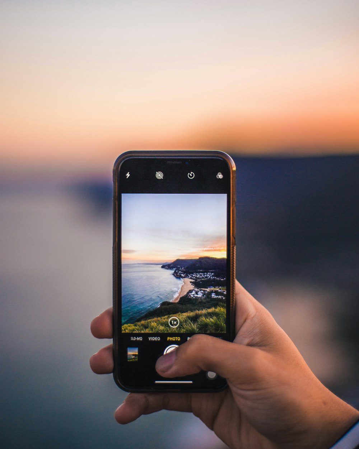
Could you estimate how far the black smartphone seen at (170, 262) is from the camera?
11.1 in
Could you estimate how far the spot at pixel (140, 305) is from the camera?
11.3 in
Could you estimate how far the spot at pixel (167, 201) is from the camera?
11.3 in
Could you estimate how far the spot at pixel (122, 237) is from the camera?
11.3 in
Could you estimate how far the spot at pixel (216, 316) is from the camera?
11.2 in
What is the distance between the black smartphone seen at (170, 262) and the spot at pixel (167, 201), measured point to point?
1.5 in
Estimate the distance that separates the spot at pixel (140, 305) and the spot at pixel (216, 316).
1.8 in
